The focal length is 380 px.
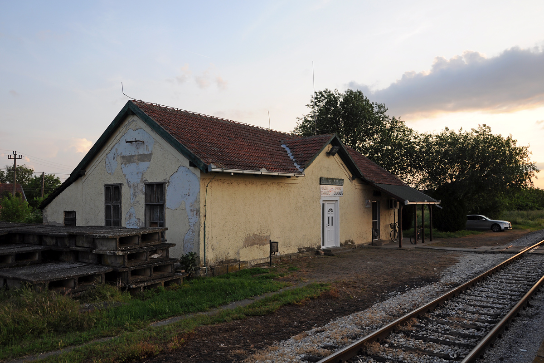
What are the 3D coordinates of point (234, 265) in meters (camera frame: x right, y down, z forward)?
(-1.16, 2.55, 11.52)

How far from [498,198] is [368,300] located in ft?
101

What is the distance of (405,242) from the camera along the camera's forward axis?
68.4 feet

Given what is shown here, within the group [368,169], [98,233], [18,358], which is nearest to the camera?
[18,358]

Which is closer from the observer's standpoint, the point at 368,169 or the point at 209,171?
the point at 209,171

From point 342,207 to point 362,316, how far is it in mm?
10414

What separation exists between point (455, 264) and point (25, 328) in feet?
41.5

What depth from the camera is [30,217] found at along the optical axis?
945 inches

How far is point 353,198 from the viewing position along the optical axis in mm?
18031

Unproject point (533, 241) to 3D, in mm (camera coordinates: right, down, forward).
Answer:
(14863, 3390, 21453)

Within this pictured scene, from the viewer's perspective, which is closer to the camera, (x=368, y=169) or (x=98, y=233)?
(x=98, y=233)

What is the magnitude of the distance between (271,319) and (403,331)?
2.29 m

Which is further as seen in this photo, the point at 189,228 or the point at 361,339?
the point at 189,228

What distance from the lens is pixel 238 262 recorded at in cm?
1174

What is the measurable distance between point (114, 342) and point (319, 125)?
33.4m

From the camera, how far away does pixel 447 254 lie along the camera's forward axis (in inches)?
634

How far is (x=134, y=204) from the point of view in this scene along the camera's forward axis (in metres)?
12.7

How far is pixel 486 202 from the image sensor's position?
32.8 m

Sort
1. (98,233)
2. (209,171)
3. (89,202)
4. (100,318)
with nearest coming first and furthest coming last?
(100,318) → (98,233) → (209,171) → (89,202)

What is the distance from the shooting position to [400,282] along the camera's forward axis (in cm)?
1022

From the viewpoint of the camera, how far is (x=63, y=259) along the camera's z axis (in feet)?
31.2

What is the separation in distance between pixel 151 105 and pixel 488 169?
2607cm

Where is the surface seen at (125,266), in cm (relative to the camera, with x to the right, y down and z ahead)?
(-321, 186, 829)
